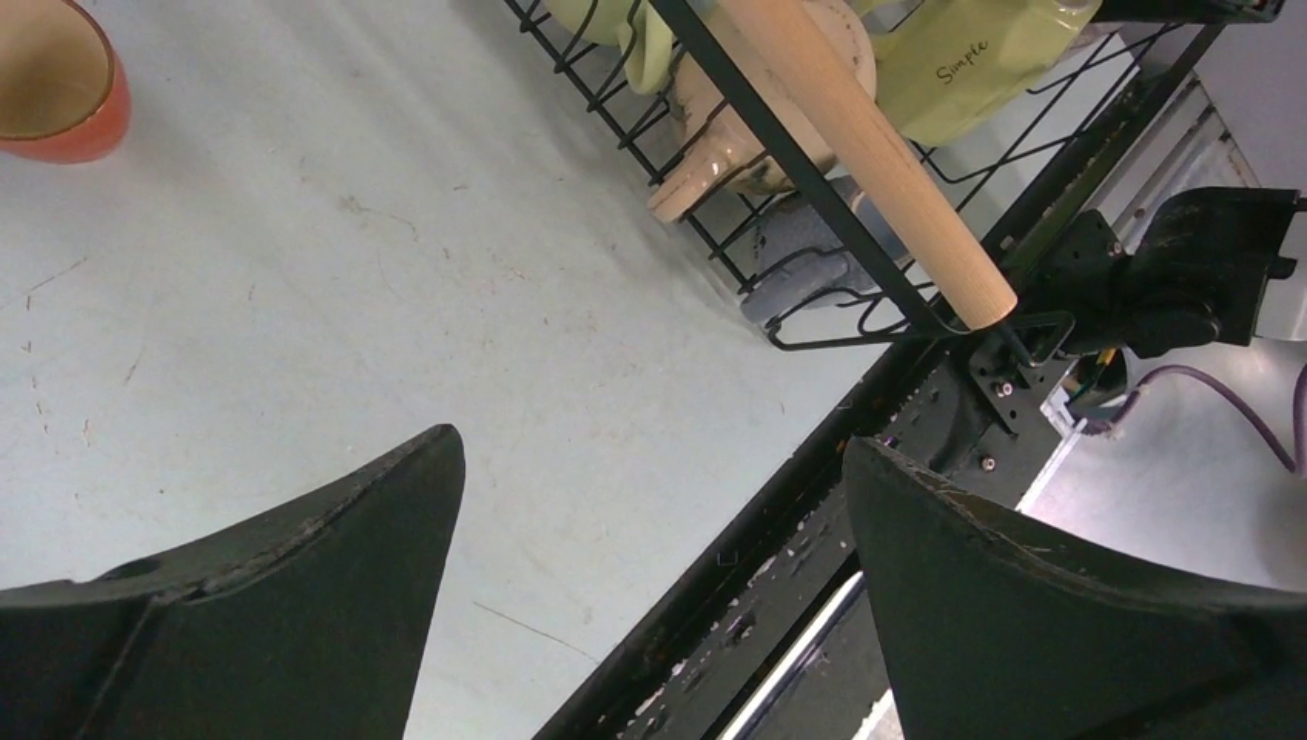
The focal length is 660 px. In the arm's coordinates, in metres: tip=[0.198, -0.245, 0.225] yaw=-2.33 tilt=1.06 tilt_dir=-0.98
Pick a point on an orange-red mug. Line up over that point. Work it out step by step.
Orange-red mug: at (65, 99)
Where the gripper would land: (507, 458)
Error right in the picture ≈ -0.195 m
Error up in the picture ≈ 0.156 m
Picture right, in the arm's axes = (cos(yaw), sin(yaw)) = (cos(-2.33), sin(-2.33)) = (-0.688, -0.725)
Picture up, in the arm's axes = (-sin(yaw), cos(yaw)) = (0.725, -0.688)
Move = error right · picture right + error up · picture up = -0.195 · (-0.688, -0.725) + 0.156 · (0.725, -0.688) = (0.247, 0.034) m
Goal = tip + move = (0.198, -0.245) + (0.247, 0.034) = (0.445, -0.211) m
Distance to move = √(0.247² + 0.034²) = 0.249 m
Lined up already (within 0.02 m)? 0.249 ≥ 0.02, so no
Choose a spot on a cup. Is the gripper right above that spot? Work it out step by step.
Cup: at (723, 154)
Where the gripper would land: (507, 458)
Error right in the picture ≈ 0.088 m
Error up in the picture ≈ 0.144 m
Picture right, in the arm's axes = (cos(yaw), sin(yaw)) = (cos(-2.33), sin(-2.33)) = (-0.688, -0.725)
Picture up, in the arm's axes = (-sin(yaw), cos(yaw)) = (0.725, -0.688)
Move = error right · picture right + error up · picture up = 0.088 · (-0.688, -0.725) + 0.144 · (0.725, -0.688) = (0.044, -0.163) m
Goal = tip + move = (0.198, -0.245) + (0.044, -0.163) = (0.242, -0.408) m
Distance to move = √(0.044² + (-0.163)²) = 0.169 m
Lined up (within 0.02 m)? 0.169 ≥ 0.02, so no
